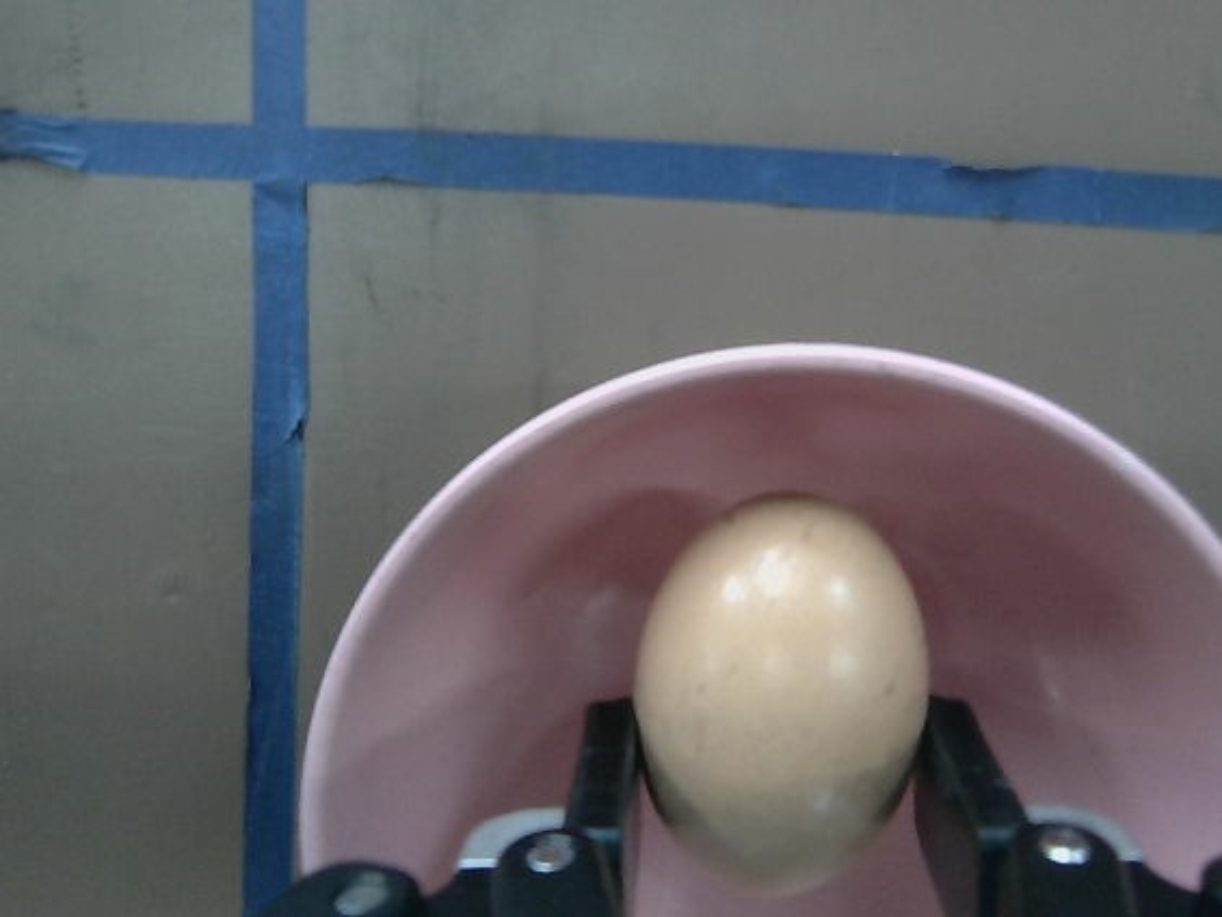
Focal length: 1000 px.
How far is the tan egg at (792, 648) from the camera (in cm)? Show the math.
Physical size ≈ 5.4 cm
Edges: (724, 867), (836, 508)
Size in pixels = sqrt((836 - 724)^2 + (867 - 508)^2) = 376 px
Depth = focal length * physical size / size in pixels = 1000 * 5.4 / 376 = 14.4 cm
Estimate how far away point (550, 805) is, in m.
0.18
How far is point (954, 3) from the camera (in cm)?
17.5
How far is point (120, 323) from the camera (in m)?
0.19
